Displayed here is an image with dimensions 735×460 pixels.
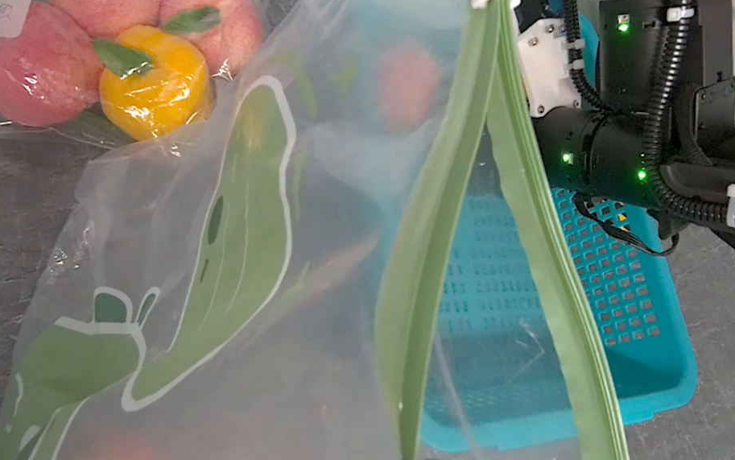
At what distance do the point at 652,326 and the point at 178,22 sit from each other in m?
0.432

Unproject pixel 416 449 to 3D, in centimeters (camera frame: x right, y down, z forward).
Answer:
(0.9, 3.5, 9.5)

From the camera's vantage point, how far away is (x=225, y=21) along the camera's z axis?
40.2cm

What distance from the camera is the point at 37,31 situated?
0.343 metres

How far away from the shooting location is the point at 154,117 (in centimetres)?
36.3

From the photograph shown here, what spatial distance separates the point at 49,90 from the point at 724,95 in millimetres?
392

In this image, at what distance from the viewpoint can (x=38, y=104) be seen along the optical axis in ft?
1.140

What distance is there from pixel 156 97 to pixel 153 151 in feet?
0.113

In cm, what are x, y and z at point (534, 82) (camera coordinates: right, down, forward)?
(11.1, -9.2, 34.3)

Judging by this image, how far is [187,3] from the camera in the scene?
39.8 cm

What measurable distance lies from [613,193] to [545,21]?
0.114m

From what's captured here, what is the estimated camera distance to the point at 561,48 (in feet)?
1.097

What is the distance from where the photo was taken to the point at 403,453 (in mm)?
94

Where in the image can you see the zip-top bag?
[215,269]

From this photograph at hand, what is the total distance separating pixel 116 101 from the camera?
0.357m
